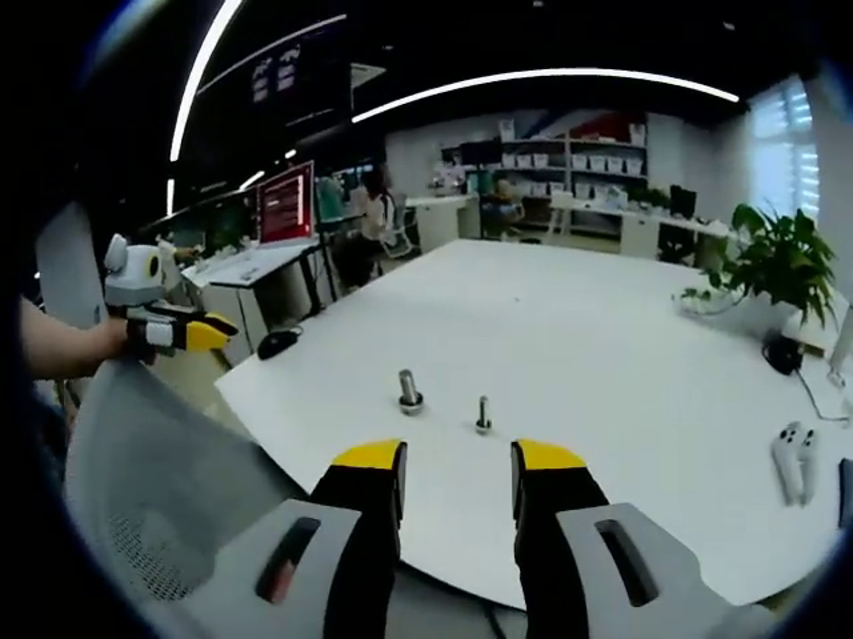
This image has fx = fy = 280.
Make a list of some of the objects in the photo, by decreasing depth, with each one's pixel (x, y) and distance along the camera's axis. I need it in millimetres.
white storage box: [505, 127]; 4780 mm
white storage box: [583, 191]; 4494 mm
white storage box: [579, 161]; 4307 mm
white storage box: [596, 163]; 4118 mm
white storage box: [615, 164]; 3917 mm
white storage box: [633, 167]; 3716 mm
white storage box: [637, 132]; 3393 mm
black computer mouse: [273, 344]; 559 mm

